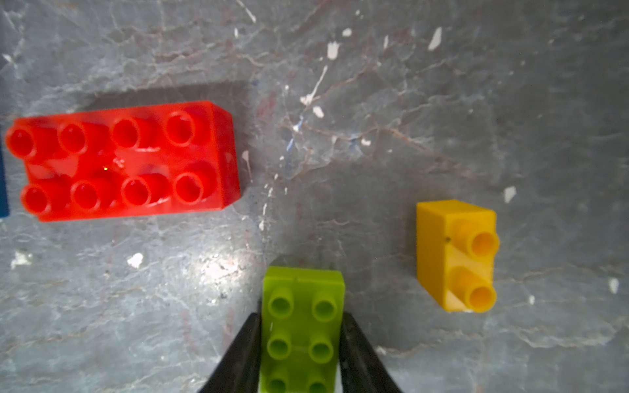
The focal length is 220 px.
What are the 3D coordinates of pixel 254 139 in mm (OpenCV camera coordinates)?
(-19, -20, 83)

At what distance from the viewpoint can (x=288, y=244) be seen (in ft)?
0.290

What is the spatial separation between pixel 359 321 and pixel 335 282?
0.024 metres

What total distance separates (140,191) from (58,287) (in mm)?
72

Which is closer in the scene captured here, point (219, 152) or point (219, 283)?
point (219, 152)

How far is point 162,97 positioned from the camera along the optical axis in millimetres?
81

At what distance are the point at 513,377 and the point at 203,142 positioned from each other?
0.497ft

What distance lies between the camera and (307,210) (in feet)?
0.282

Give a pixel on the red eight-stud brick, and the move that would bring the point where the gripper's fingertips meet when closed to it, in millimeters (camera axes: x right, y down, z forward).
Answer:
(125, 159), offset (-56, -61, -26)

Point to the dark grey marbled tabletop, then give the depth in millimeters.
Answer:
(409, 102), 79 millimeters

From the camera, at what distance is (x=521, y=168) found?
0.081m

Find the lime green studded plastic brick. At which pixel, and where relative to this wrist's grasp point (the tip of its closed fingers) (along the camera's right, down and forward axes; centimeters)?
(302,289), offset (-0.1, -1.9, -1.3)

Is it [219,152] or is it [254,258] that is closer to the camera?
[219,152]

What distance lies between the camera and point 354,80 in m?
0.078

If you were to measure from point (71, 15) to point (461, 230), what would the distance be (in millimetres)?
149

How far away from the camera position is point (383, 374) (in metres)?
0.062

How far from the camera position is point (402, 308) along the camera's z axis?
0.298ft

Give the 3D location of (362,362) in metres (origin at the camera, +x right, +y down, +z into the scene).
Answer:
(0.018, 0.047, 0.067)

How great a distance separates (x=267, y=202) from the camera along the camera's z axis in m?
0.086

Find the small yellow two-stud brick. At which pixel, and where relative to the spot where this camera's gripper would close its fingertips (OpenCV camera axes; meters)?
[452,252], offset (0.047, -0.034, -0.025)
